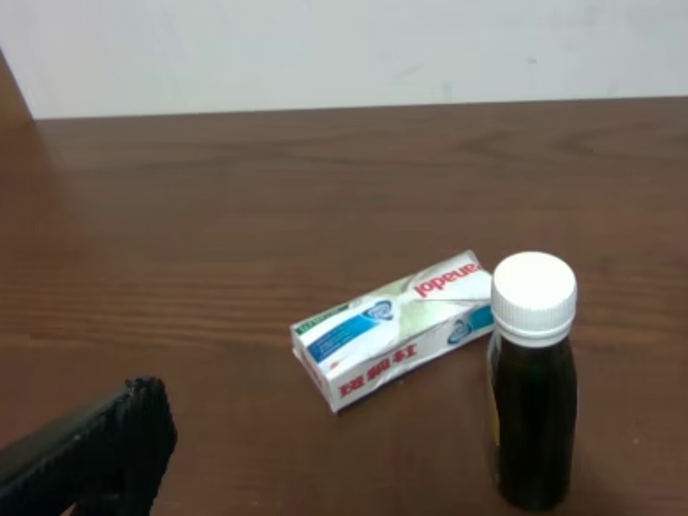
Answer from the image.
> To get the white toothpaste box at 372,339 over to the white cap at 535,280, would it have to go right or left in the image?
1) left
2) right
2
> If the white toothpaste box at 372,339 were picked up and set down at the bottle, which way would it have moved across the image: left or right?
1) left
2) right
2
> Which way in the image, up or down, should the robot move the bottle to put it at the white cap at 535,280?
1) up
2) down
1
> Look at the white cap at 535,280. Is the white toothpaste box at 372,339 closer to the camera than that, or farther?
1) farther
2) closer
1
